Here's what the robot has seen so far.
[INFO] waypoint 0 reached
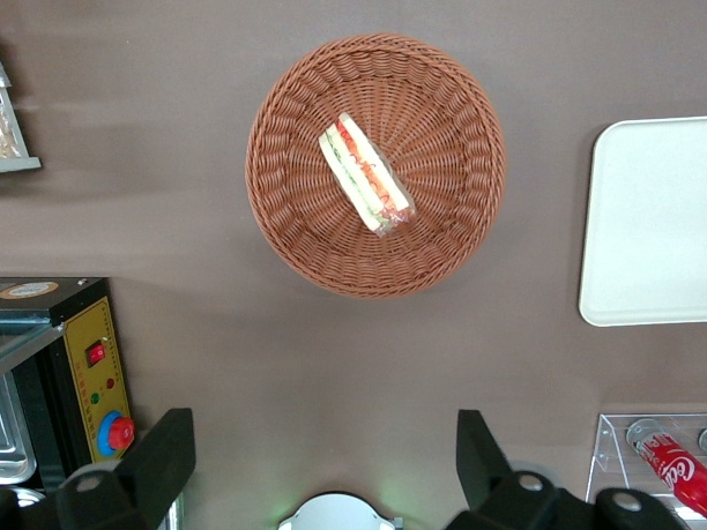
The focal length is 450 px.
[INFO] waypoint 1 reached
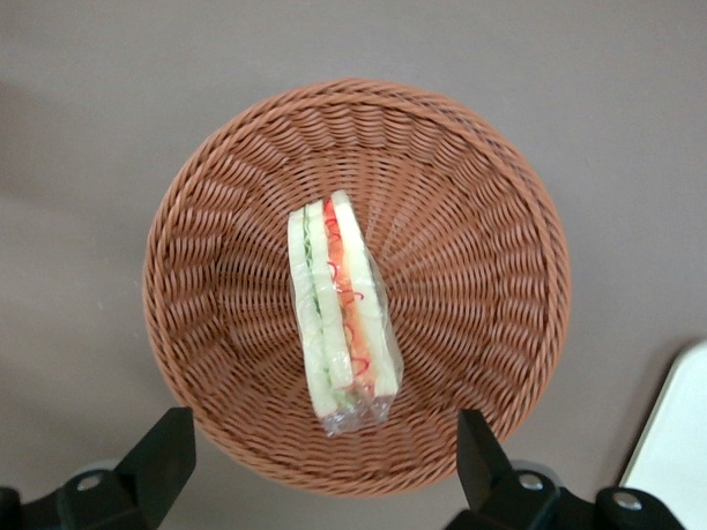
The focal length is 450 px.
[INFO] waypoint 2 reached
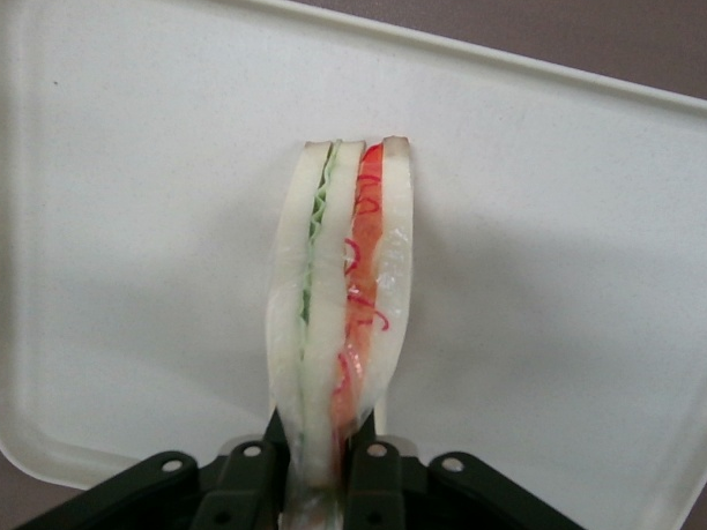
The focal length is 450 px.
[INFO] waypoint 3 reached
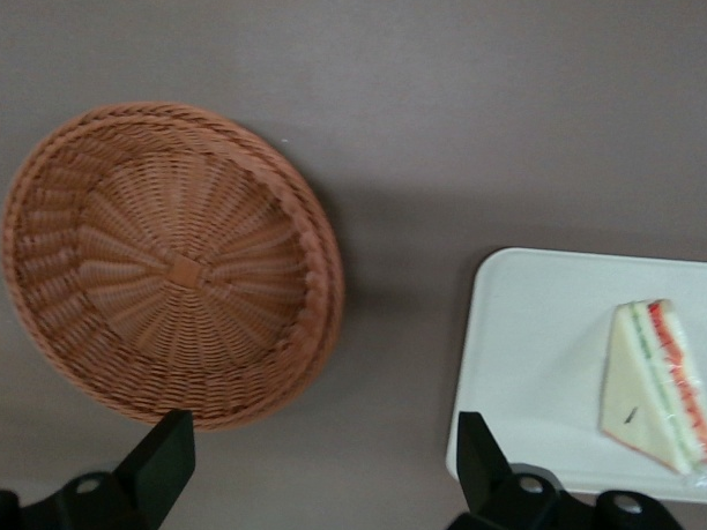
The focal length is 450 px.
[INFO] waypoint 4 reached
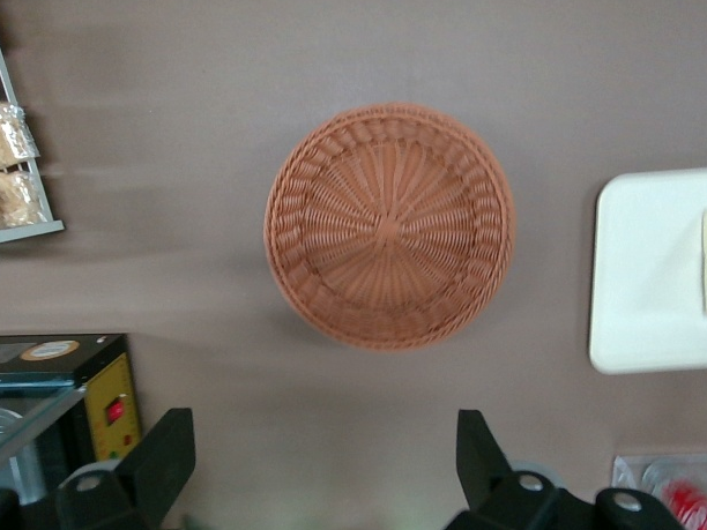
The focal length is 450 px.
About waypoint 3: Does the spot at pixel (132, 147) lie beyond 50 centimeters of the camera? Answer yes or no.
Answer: no
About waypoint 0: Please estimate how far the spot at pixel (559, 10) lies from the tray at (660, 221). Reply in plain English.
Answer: 28.6 centimeters or so.
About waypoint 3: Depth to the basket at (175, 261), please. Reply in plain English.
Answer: Close to 41.9 centimeters.
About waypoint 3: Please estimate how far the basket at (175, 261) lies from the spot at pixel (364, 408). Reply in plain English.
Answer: Somewhere around 24.1 centimeters.
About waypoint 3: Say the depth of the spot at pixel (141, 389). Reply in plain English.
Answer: The spot at pixel (141, 389) sits about 43.4 centimeters away.
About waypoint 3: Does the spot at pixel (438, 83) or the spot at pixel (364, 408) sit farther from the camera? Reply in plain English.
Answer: That's the spot at pixel (364, 408).
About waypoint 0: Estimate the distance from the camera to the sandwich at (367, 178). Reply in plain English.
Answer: I'd say 46.2 centimeters.
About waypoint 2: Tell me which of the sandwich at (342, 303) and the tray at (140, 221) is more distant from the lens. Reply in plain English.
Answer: The tray, I'd say.
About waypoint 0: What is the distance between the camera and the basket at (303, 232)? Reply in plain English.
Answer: It's 56.6 centimeters away.
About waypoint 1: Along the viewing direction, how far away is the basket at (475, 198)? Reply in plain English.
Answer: It's roughly 32.9 centimeters from the lens.
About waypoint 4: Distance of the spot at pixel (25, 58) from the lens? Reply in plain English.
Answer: Roughly 54.7 centimeters from the viewpoint.
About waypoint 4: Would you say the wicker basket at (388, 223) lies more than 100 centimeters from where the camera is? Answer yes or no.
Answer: no
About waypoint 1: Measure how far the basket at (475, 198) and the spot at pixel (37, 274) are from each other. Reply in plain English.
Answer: About 35.2 centimeters apart.
